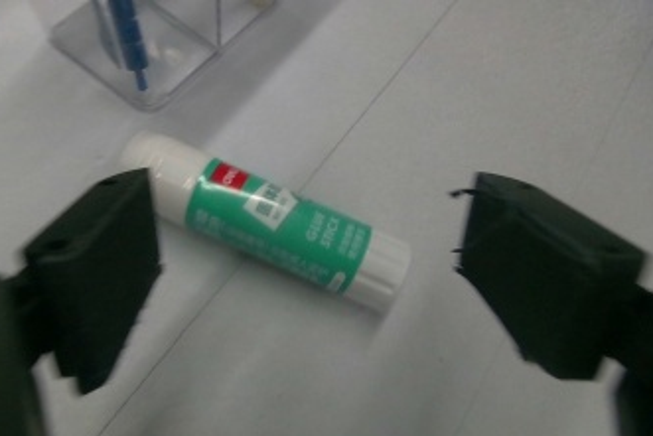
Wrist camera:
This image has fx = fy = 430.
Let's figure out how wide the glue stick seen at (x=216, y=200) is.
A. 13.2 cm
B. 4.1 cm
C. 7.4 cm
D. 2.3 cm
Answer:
D
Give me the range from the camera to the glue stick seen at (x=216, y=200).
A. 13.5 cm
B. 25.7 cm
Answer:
A
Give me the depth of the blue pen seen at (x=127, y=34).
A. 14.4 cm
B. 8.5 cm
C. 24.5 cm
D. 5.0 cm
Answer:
A
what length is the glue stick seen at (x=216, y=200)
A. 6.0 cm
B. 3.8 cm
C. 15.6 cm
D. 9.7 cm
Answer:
D
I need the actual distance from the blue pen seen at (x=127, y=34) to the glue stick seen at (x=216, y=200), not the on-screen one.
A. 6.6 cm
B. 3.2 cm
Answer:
A
